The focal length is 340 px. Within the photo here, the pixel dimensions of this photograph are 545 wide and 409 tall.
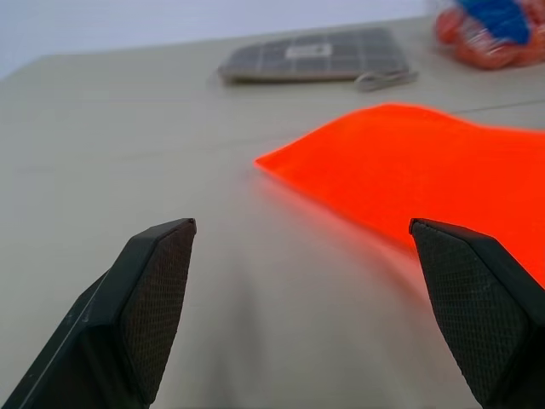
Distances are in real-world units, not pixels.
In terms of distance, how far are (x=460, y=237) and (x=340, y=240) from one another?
0.336ft

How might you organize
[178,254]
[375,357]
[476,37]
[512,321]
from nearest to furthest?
[512,321]
[178,254]
[375,357]
[476,37]

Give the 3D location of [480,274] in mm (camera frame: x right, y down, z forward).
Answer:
(44, 14, 69)

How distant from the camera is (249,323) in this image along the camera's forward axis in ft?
0.448

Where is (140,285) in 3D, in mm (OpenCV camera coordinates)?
(-25, 15, 65)

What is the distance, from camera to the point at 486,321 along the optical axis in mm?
67

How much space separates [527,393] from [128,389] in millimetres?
73

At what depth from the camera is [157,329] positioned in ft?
0.233

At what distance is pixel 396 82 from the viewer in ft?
1.192

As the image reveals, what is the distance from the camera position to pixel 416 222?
10.0 centimetres

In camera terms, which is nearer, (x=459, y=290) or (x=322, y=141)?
(x=459, y=290)

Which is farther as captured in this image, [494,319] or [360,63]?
[360,63]

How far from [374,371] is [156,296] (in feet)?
0.243

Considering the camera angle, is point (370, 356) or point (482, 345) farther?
point (370, 356)

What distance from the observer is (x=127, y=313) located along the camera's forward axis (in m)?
0.060

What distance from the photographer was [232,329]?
0.437 ft

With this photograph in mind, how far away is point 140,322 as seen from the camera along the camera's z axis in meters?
0.065

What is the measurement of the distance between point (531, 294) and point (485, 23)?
1.370ft

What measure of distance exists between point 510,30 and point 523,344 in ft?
1.358

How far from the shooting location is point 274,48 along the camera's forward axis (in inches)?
17.42

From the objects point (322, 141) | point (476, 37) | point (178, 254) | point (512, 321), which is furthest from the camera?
point (476, 37)

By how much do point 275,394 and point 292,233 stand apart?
88 millimetres

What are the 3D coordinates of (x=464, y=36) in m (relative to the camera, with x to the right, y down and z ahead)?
(0.224, -0.197, 0.382)
